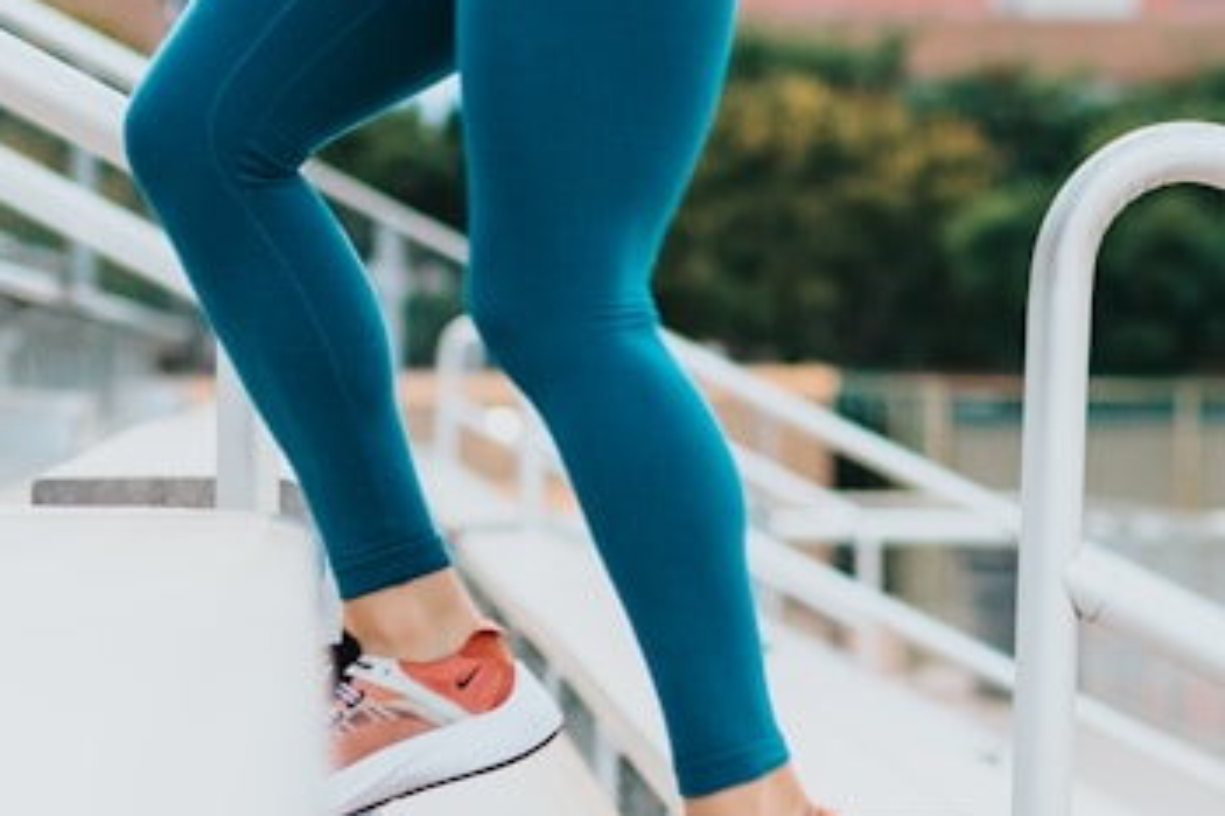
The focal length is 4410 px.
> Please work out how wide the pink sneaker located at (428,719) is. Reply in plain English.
The breadth of the pink sneaker located at (428,719) is about 0.09 m.
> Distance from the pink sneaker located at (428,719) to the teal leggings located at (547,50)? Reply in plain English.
The segment joining the teal leggings located at (547,50) and the pink sneaker located at (428,719) has a length of 0.50 m.
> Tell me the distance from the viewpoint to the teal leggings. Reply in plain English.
The z-distance from the camera to the teal leggings is 2.89 m.
